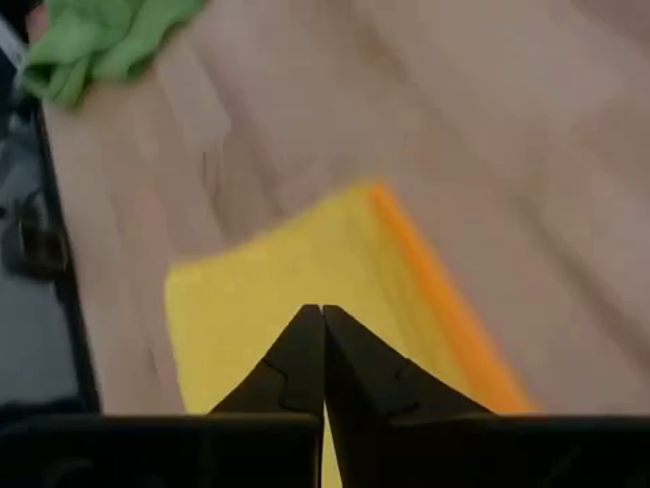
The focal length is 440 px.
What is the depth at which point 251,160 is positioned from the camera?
35.8 cm

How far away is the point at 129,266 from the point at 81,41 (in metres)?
0.277

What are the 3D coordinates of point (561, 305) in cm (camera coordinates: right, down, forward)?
(12.9, 3.4, 25.3)

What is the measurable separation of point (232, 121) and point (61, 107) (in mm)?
244

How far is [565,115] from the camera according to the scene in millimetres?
289

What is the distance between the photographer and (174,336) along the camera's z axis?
31.5 centimetres

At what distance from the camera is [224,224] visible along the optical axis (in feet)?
1.130

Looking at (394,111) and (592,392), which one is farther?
(394,111)

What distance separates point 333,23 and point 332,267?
0.728ft

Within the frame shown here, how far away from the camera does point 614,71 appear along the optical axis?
0.289m

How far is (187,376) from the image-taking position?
0.989 ft

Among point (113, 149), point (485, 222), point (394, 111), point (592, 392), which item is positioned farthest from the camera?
point (113, 149)

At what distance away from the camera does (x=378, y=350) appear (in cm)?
8.2

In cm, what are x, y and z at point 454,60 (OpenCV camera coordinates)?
(9.3, -13.3, 32.9)

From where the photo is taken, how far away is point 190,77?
41.9cm

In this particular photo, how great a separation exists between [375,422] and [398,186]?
25.5 centimetres

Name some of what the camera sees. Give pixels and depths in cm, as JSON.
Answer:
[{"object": "yellow towel", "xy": [262, 292], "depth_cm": 30.7}, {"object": "orange towel", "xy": [440, 301], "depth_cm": 27.1}]

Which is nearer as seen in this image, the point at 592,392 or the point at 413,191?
the point at 592,392
